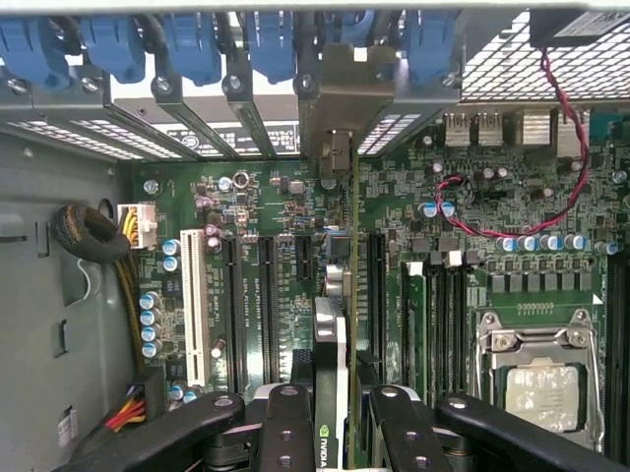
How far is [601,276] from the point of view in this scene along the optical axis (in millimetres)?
227

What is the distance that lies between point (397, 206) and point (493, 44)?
110mm

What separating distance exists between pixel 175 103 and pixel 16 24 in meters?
0.039

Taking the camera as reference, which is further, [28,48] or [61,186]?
[61,186]

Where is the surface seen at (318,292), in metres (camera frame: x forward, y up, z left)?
(0.224, -0.030, -0.002)

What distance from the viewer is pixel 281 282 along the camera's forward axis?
22.2cm

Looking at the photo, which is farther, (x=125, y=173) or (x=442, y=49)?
(x=125, y=173)

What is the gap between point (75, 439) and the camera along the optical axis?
169 mm

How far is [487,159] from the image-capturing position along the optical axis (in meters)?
0.219

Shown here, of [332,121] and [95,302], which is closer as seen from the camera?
[332,121]

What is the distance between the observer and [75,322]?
17.3cm

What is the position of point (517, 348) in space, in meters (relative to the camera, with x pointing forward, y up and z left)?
(0.225, -0.063, -0.119)

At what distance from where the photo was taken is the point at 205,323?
21.7 cm

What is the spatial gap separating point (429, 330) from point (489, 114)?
4.87 inches

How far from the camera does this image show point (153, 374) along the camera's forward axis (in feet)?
0.693

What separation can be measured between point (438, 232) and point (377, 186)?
1.74 inches

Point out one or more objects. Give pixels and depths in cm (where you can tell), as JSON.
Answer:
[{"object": "blue clips", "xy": [193, 45], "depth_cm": 9.5}, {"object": "gpu", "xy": [333, 339]}, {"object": "motherboard", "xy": [266, 197], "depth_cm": 22.0}, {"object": "CPU socket", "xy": [537, 380], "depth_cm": 22.4}]

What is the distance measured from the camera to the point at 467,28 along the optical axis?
0.104 metres
